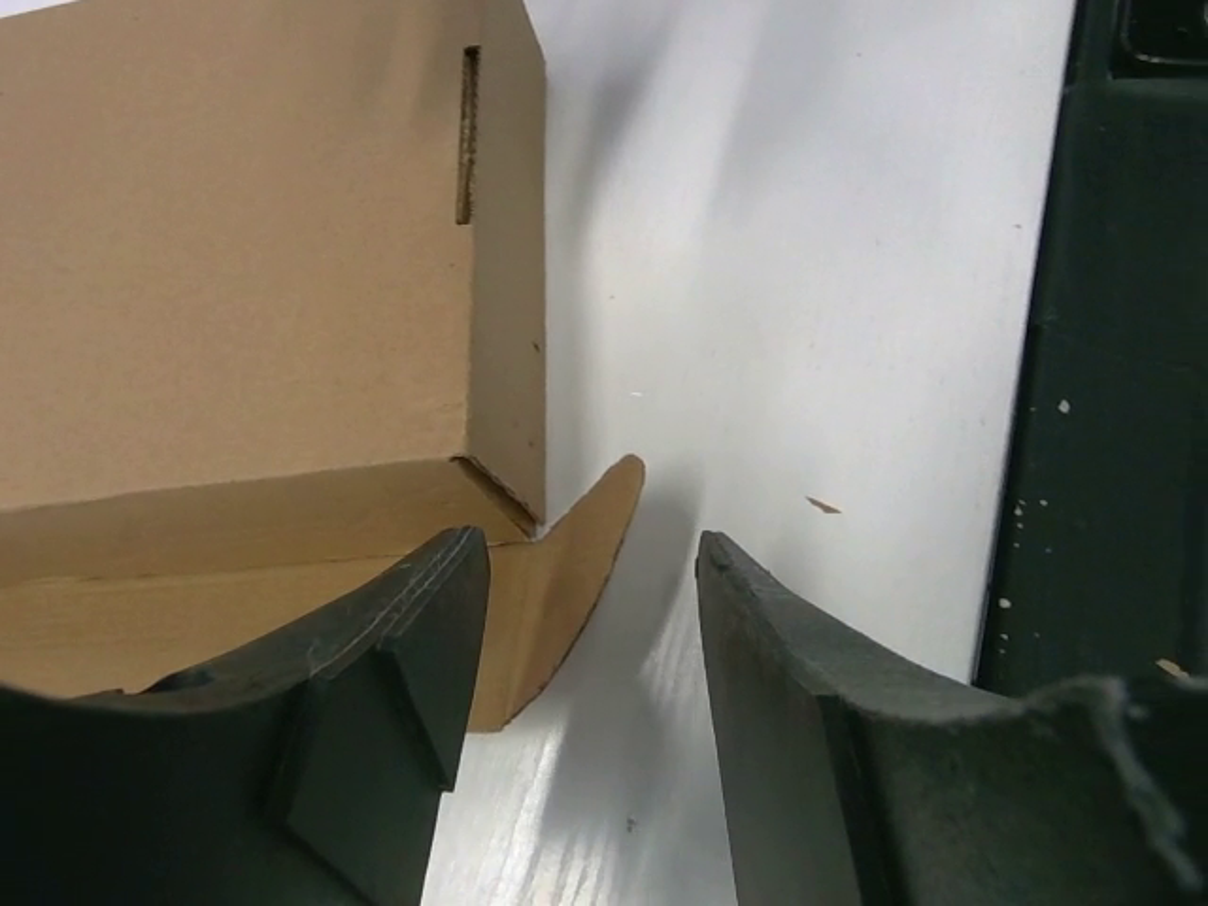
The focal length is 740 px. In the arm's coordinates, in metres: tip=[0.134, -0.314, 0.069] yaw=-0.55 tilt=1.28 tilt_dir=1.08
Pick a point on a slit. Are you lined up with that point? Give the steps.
Slit: at (467, 142)
Going straight down, the gripper lands at: (638, 600)
Gap right in the image ≈ -0.033 m
Gap up in the image ≈ 0.105 m
Image right, in the arm's axes = (cos(yaw), sin(yaw)) = (cos(-0.55), sin(-0.55)) = (0.853, -0.523)
Image up, in the arm's axes = (-sin(yaw), cos(yaw)) = (0.523, 0.853)
Move = gap right * image right + gap up * image up = -0.033 * (0.853, -0.523) + 0.105 * (0.523, 0.853) = (0.027, 0.107) m
Target = tip + move = (0.134, -0.314) + (0.027, 0.107) = (0.161, -0.207) m
Distance to move = sqrt(0.027^2 + 0.107^2) = 0.110 m
Lined up (within 0.02 m)? 0.110 >= 0.02, so no
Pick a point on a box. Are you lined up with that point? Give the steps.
Box: at (274, 208)
Going straight down, the gripper lands at: (638, 600)
Gap right in the image ≈ -0.087 m
Gap up in the image ≈ 0.094 m
Image right, in the arm's axes = (cos(yaw), sin(yaw)) = (cos(-0.55), sin(-0.55)) = (0.853, -0.523)
Image up, in the arm's axes = (-sin(yaw), cos(yaw)) = (0.523, 0.853)
Move = gap right * image right + gap up * image up = -0.087 * (0.853, -0.523) + 0.094 * (0.523, 0.853) = (-0.025, 0.126) m
Target = tip + move = (0.134, -0.314) + (-0.025, 0.126) = (0.109, -0.188) m
Distance to move = sqrt((-0.025)^2 + 0.126^2) = 0.128 m
Lined up (within 0.02 m)? 0.128 >= 0.02, so no
